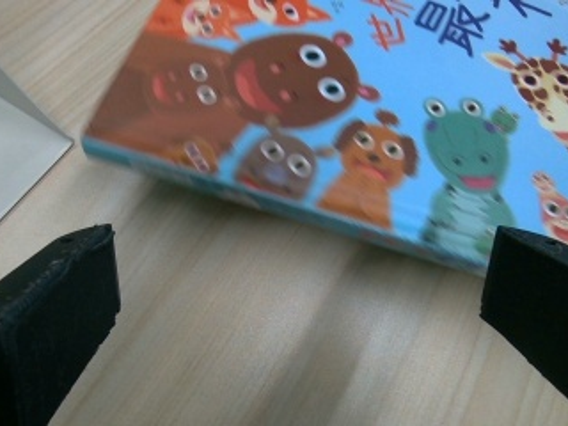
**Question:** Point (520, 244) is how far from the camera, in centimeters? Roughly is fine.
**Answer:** 8 cm.

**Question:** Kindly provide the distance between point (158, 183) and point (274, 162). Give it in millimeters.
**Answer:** 57 mm.

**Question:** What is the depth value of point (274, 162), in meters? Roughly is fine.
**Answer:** 0.12 m.

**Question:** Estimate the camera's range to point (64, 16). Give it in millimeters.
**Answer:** 173 mm.

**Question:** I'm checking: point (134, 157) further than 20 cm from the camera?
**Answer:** No.

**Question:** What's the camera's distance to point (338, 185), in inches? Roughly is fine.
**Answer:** 4 in.

